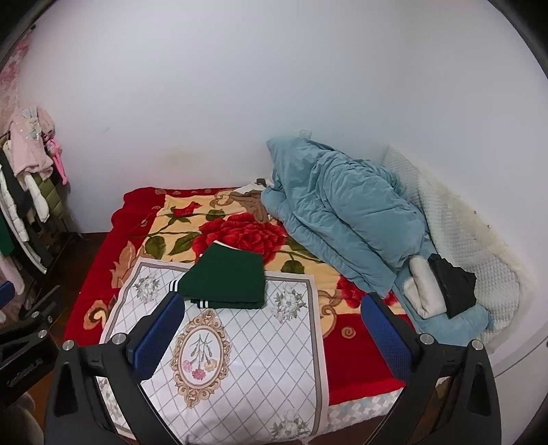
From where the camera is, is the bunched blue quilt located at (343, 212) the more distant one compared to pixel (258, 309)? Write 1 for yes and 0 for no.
1
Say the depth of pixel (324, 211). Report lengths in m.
About 0.980 m from the camera.
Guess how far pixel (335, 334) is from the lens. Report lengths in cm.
Its depth is about 67.7 cm.
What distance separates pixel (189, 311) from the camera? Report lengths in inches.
Maybe 27.2 in.
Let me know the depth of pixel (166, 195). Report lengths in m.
1.240 m, roughly.
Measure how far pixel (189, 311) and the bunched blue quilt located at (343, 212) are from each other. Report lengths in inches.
Looks like 29.4 in.
